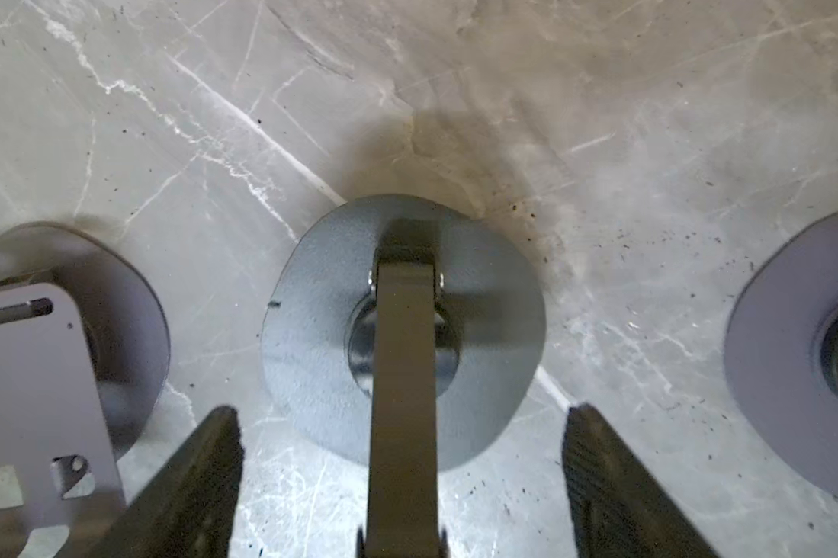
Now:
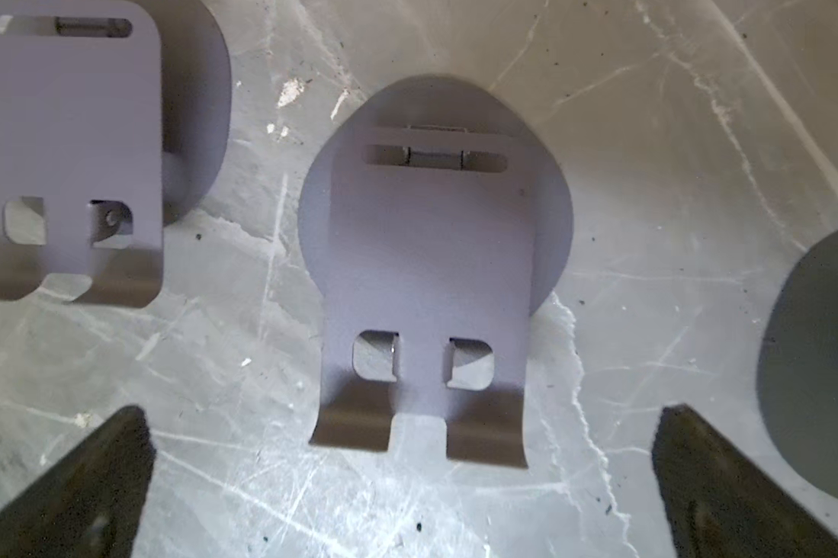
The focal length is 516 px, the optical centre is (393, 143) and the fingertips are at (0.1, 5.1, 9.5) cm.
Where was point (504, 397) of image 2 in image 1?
[105, 496]
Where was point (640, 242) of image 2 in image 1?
[225, 321]
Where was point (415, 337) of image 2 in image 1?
[25, 465]
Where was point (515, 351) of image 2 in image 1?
[105, 455]
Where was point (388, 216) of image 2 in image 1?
out of view
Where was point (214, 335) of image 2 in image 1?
out of view
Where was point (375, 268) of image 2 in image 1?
out of view
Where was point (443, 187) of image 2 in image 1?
[11, 338]
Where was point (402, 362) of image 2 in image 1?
[21, 488]
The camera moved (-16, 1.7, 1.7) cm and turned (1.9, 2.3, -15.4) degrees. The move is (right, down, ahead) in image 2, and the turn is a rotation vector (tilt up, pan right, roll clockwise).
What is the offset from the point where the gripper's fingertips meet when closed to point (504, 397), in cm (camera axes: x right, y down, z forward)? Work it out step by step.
Same point in image 1: (105, 496)
Lens distortion: small
With the camera's turn undone = (105, 496) rotated by (-1.9, -2.3, 15.4) degrees = (-20, 434)
Shift in x = -20 - 504 = -524 px
Pixels from centre = -20 - 393 = -413 px
Depth = (focal length * move right - pixels from centre * move ahead) / shift = (516 * (-16) - (-413) * 1.7) / (-524) = (-8256 - (-702.1)) / (-524) = -7553.9 / (-524) = 14.4 cm
Right of the camera ~ 3.1 cm
Down from the camera ~ 6.6 cm
Offset = (right, down, depth) - fingertips = (3.1, 6.6, 14.4) - (0.1, 5.1, 9.5) = (3.0, 1.5, 4.9) cm
Is that point where the fingertips would close? no
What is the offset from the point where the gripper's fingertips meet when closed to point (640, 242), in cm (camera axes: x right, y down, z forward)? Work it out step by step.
Same point in image 1: (225, 321)
Lens distortion: small
With the camera's turn undone = (225, 321) rotated by (-1.9, -2.3, 15.4) degrees = (155, 288)
Shift in x = 155 - 640 = -485 px
Pixels from centre = 155 - 393 = -238 px
Depth = (focal length * move right - pixels from centre * move ahead) / shift = (516 * (-16) - (-238) * 1.7) / (-485) = (-8256 - (-404.6)) / (-485) = -7851.4 / (-485) = 16.2 cm
Right of the camera ~ 7.7 cm
Down from the camera ~ 2.9 cm
Offset = (right, down, depth) - fingertips = (7.7, 2.9, 16.2) - (0.1, 5.1, 9.5) = (7.6, -2.2, 6.7) cm
Is that point where the fingertips would close? no
